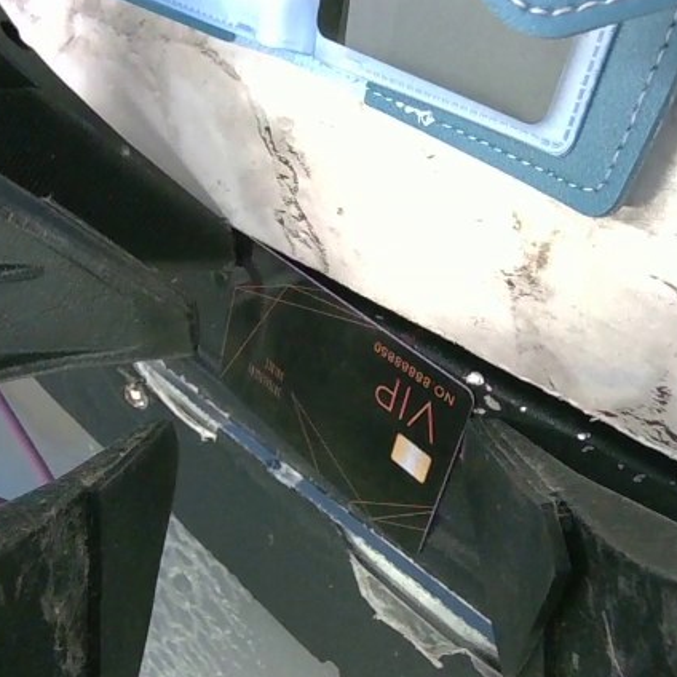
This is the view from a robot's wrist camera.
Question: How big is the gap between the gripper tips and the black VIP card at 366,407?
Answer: 3 centimeters

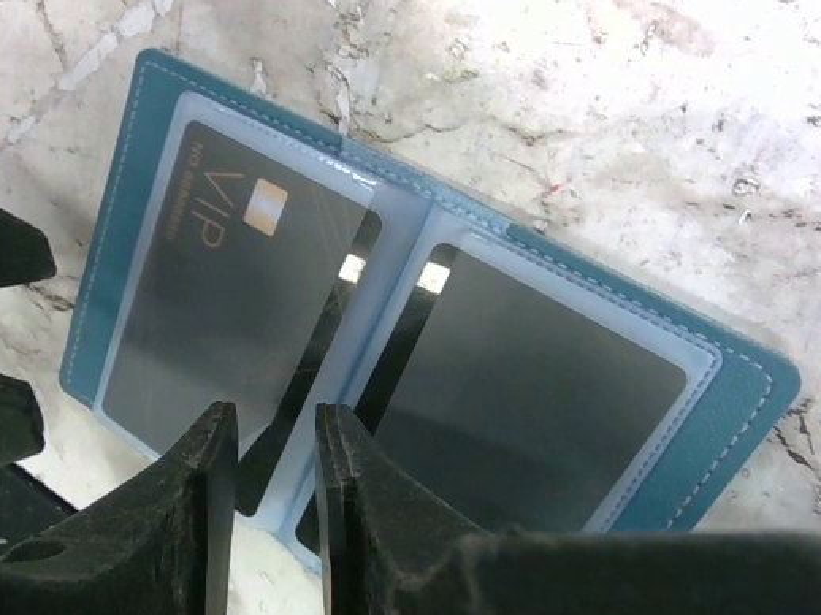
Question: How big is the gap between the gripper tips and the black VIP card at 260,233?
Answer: 4 centimeters

